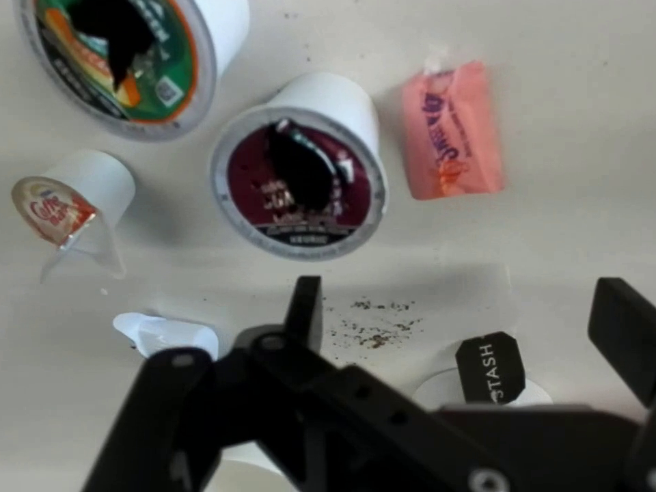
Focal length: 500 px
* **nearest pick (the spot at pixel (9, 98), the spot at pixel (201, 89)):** the spot at pixel (201, 89)
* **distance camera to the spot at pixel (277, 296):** 231 mm
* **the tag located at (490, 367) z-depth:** 213 mm
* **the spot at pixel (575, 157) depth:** 164 mm
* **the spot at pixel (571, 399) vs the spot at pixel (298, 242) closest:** the spot at pixel (298, 242)
